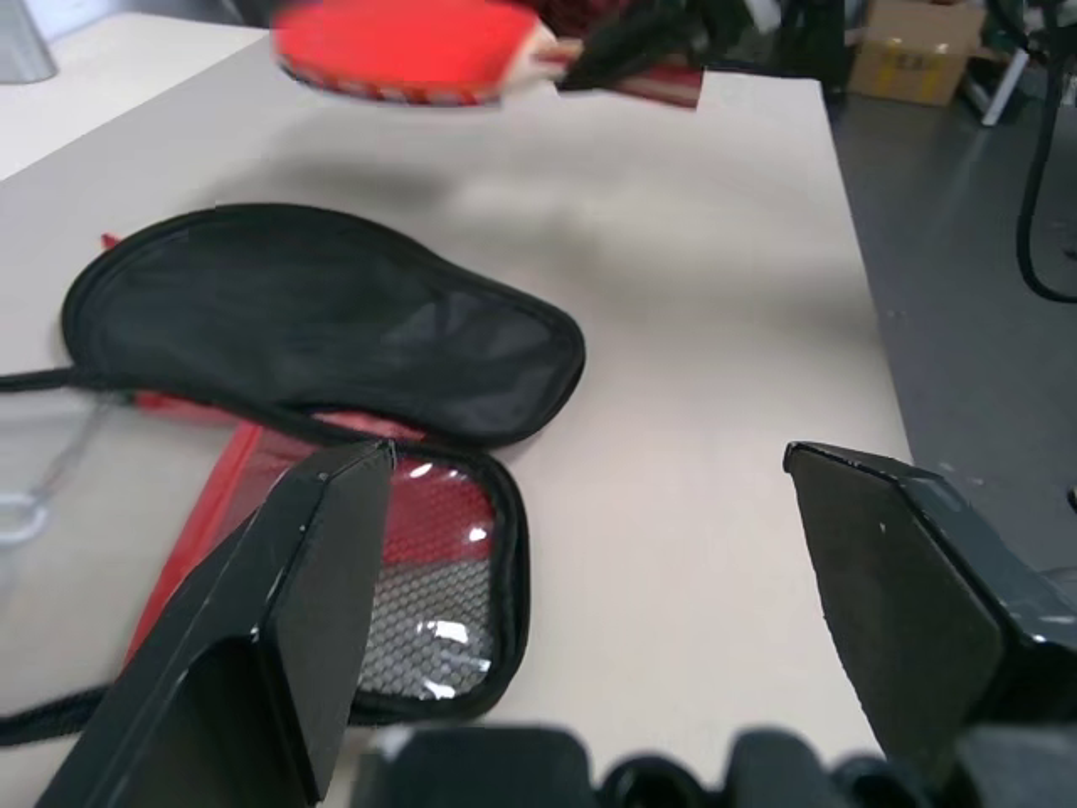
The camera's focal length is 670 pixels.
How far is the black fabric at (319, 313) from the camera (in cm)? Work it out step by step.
Actual size ≈ 27.4 cm
Edges: (85, 272), (582, 359)
Size in the image = sqrt((582 - 85)^2 + (359 - 272)^2) = 505 px
Distance from the camera = focal length * actual size / size in the image = 670 * 27.4 / 505 = 36.4 cm
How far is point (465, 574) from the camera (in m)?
0.231
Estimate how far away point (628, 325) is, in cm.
37.2
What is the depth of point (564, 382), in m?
0.318
